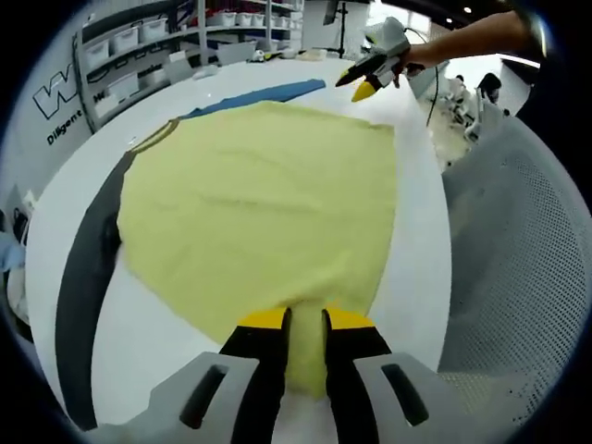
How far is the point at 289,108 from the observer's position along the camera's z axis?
1.061 ft

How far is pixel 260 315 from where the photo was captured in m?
0.098

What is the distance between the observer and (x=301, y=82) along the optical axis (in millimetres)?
494

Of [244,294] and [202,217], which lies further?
[202,217]

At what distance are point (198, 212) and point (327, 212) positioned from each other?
0.123 m

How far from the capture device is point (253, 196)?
18.5cm

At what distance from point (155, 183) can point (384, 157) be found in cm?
30.0

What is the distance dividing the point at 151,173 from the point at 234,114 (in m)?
0.189

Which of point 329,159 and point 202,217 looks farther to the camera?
point 329,159

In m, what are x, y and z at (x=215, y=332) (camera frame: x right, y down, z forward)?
(-0.057, 0.075, 0.109)

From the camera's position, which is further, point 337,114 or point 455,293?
point 337,114

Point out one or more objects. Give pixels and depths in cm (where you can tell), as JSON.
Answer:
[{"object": "white table", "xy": [421, 268], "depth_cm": 14.3}, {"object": "mesh chair", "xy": [518, 259]}, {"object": "blue sleeve", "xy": [268, 92], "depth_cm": 40.8}, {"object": "shirt", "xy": [259, 203], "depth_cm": 17.9}]

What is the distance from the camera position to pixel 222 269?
5.43 inches

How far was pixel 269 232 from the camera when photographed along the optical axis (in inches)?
6.32

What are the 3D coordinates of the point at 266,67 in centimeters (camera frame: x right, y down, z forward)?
(-16.9, -78.5, 76.4)

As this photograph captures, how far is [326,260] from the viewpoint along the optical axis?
147 mm

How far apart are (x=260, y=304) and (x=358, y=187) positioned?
0.149 m

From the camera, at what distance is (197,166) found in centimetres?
21.4
